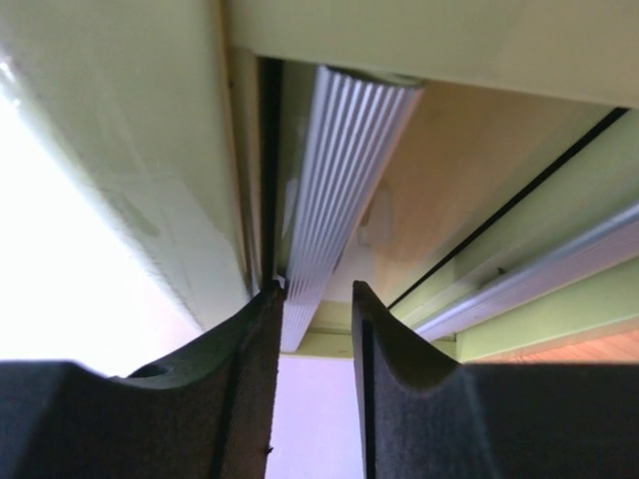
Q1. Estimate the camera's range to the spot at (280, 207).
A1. Around 10 cm

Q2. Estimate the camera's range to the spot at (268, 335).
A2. Around 11 cm

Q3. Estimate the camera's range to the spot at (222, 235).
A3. Around 10 cm

